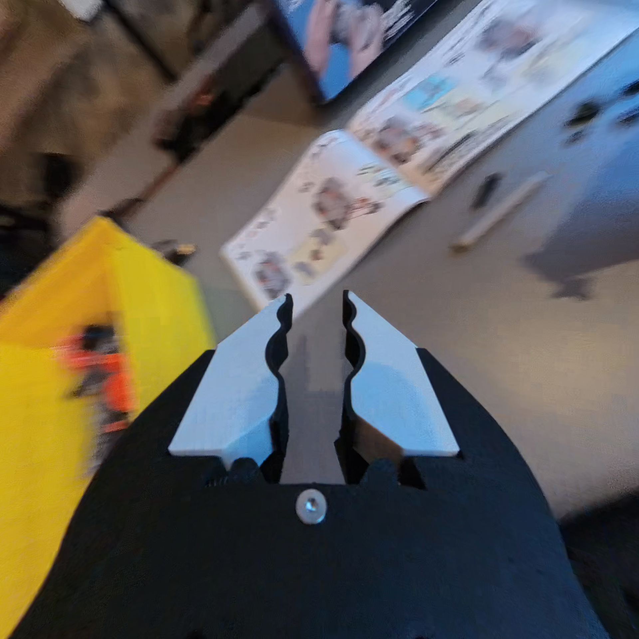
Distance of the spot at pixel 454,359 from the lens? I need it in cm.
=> 19.1 centimetres
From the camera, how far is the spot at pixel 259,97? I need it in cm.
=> 34.5 centimetres
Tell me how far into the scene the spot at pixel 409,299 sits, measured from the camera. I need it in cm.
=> 21.3 centimetres
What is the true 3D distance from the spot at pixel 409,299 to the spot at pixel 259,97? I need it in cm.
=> 33.6 centimetres
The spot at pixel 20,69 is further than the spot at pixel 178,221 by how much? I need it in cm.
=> 313.2 centimetres
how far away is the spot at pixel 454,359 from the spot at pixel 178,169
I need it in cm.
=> 42.6 centimetres
